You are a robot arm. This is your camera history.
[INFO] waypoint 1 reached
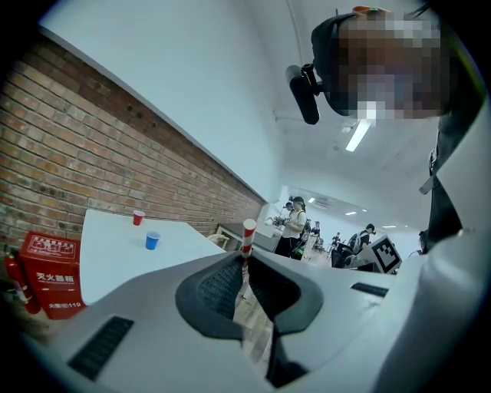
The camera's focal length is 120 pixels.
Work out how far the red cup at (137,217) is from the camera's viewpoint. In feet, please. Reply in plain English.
From where the picture was taken, the red cup at (137,217) is about 1.8 ft away.
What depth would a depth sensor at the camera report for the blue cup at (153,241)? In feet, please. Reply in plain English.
The range from the camera to the blue cup at (153,241) is 1.5 ft.
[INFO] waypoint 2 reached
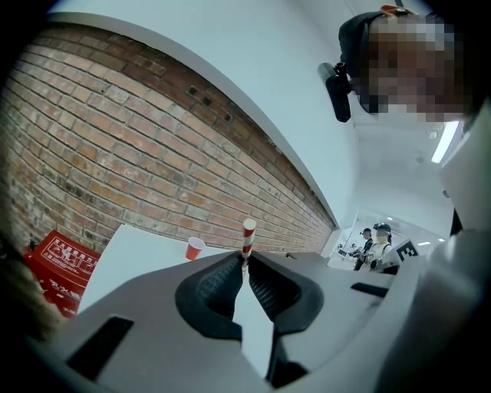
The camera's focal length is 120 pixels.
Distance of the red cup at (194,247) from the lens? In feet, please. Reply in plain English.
Measured from the camera, the red cup at (194,247) is 1.4 ft away.
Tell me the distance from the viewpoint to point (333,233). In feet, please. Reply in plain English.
The depth of point (333,233) is 7.5 ft.
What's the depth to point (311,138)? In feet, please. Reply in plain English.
Point (311,138) appears at a camera distance of 2.2 ft.
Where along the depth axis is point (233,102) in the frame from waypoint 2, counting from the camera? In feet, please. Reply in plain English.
Measured from the camera, point (233,102) in the frame from waypoint 2 is 1.6 ft away.
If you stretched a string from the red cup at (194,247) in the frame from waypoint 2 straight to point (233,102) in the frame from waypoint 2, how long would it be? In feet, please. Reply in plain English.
Point (233,102) in the frame from waypoint 2 lies at a distance from the red cup at (194,247) in the frame from waypoint 2 of about 2.3 ft.
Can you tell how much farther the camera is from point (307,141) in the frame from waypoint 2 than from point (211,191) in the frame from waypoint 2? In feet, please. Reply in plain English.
The camera's distance to point (307,141) in the frame from waypoint 2 is greater than its distance to point (211,191) in the frame from waypoint 2 by 0.3 ft.
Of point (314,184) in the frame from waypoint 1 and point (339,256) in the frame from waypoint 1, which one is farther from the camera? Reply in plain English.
Of point (339,256) in the frame from waypoint 1 and point (314,184) in the frame from waypoint 1, the more remote from the camera is point (314,184) in the frame from waypoint 1.
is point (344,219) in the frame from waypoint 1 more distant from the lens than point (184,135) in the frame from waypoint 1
yep
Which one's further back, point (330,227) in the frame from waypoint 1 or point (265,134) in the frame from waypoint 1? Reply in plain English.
Depth comparison of point (330,227) in the frame from waypoint 1 and point (265,134) in the frame from waypoint 1: the farther is point (330,227) in the frame from waypoint 1.
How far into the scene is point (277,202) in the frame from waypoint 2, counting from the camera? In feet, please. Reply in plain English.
The z-distance from the camera to point (277,202) in the frame from waypoint 2 is 2.8 ft.
